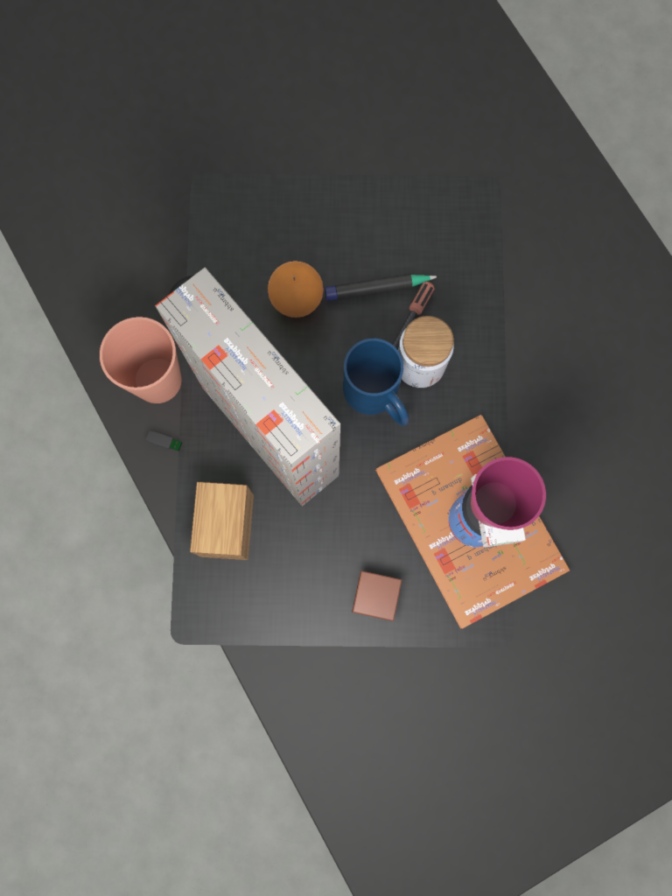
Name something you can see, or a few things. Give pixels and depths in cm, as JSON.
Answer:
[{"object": "box", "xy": [254, 386], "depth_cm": 78.1}, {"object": "cup", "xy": [142, 360], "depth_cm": 107.9}]

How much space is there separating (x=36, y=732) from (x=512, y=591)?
50.96 inches

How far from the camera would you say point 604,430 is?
3.534 feet

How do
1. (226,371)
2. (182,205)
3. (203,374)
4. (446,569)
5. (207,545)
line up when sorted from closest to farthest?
(226,371)
(203,374)
(207,545)
(446,569)
(182,205)

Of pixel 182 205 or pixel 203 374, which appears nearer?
pixel 203 374

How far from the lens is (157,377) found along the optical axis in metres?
1.08

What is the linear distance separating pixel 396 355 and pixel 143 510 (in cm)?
112.6

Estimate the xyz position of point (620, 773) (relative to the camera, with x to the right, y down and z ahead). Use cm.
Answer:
(33.0, 37.7, 99.9)

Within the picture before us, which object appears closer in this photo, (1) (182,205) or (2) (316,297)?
(2) (316,297)

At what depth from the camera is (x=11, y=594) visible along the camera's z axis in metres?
1.94

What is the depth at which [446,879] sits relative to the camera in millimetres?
977

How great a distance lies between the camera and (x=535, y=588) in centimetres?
102.7

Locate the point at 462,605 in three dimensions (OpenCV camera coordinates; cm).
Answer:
(15.0, 18.6, 102.4)

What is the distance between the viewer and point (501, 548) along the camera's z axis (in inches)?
40.81

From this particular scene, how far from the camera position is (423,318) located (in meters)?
1.00

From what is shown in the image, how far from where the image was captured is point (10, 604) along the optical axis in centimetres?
193.3

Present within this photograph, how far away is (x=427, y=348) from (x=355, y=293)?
0.511ft

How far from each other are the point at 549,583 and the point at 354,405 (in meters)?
0.32
